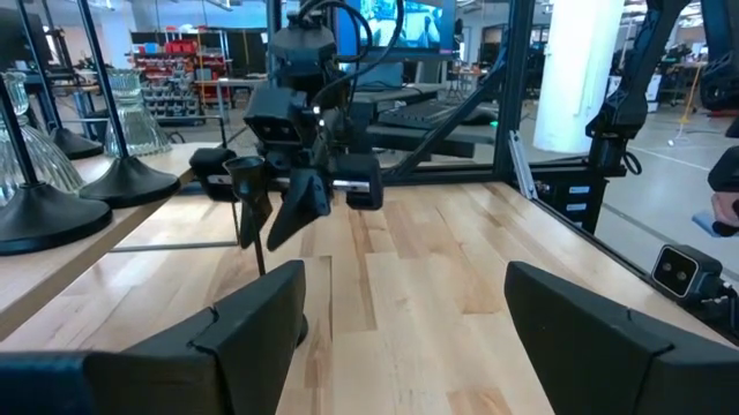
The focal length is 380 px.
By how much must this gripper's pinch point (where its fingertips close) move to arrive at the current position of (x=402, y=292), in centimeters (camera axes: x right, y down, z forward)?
(1.7, 5.7, 23.4)

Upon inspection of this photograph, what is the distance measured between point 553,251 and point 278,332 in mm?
387

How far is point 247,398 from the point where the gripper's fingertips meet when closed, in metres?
0.055

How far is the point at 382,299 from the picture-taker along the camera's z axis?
0.336m

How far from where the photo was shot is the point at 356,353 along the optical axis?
28.0 centimetres

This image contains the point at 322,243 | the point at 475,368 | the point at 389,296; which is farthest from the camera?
the point at 322,243

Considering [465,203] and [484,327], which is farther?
[465,203]

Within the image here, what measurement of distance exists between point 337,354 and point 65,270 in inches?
10.86

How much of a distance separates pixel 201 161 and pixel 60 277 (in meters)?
0.166

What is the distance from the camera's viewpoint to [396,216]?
0.483 m

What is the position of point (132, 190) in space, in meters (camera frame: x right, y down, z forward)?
(-0.293, -0.023, 0.452)

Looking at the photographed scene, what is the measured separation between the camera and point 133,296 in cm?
33.6

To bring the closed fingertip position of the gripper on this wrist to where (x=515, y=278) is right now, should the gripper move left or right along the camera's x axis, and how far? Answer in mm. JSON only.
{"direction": "right", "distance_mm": 29}

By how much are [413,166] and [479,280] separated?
296mm

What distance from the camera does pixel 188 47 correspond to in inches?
123.25

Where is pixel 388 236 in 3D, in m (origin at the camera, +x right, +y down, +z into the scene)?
(0.018, 0.031, 0.434)

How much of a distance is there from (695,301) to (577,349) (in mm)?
359

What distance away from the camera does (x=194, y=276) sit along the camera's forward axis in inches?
14.38

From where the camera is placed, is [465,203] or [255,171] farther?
[465,203]

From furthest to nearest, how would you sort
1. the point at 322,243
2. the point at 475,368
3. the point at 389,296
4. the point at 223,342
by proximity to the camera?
the point at 322,243
the point at 389,296
the point at 475,368
the point at 223,342

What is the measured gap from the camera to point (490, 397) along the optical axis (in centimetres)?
24.6

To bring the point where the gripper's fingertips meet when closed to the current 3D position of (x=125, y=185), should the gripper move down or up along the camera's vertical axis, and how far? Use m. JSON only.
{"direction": "up", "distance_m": 0.050}

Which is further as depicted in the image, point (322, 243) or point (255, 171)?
point (322, 243)

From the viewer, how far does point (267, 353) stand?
0.078 m

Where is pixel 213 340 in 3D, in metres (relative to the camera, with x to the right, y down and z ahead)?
(-0.026, 0.021, 0.061)

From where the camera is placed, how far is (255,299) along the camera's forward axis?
0.258ft

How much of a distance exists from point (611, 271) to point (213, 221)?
45.4 centimetres
